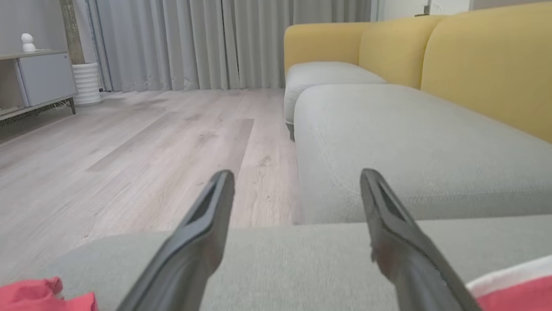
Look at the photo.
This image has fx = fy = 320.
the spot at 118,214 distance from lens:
115.6 cm
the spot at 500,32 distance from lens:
93.7 cm
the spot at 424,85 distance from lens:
147.3 cm
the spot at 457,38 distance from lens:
117.9 cm
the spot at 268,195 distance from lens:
123.5 cm
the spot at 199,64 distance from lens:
358.4 cm
